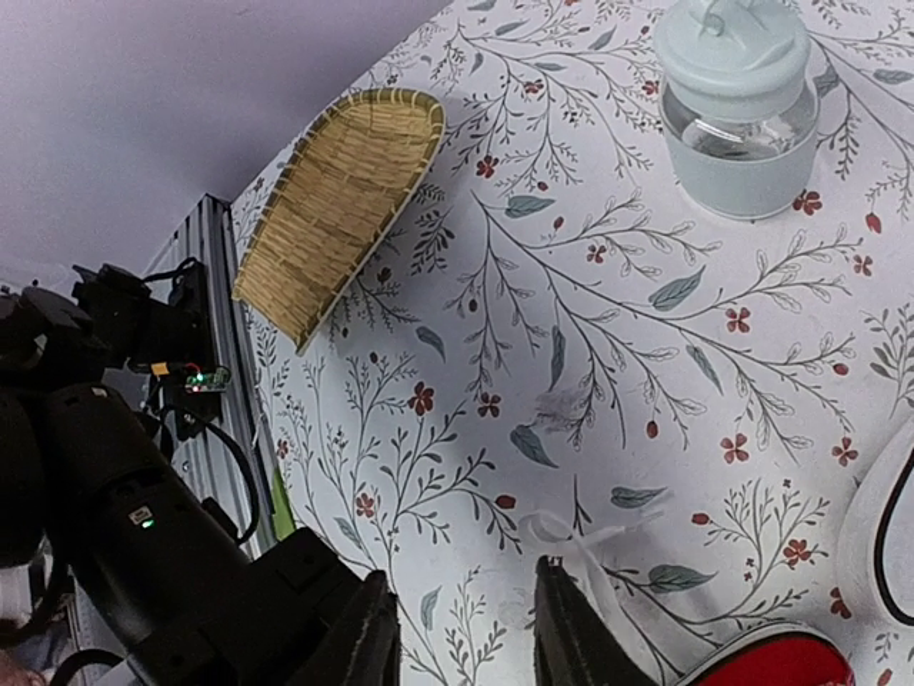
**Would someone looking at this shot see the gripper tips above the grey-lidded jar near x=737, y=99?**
no

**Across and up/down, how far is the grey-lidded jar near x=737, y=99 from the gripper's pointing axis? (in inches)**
4.1 inches to the right / 4.2 inches up

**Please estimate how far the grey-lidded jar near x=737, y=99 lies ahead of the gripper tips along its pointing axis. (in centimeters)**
11.0 centimeters

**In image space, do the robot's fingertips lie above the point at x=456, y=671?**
yes

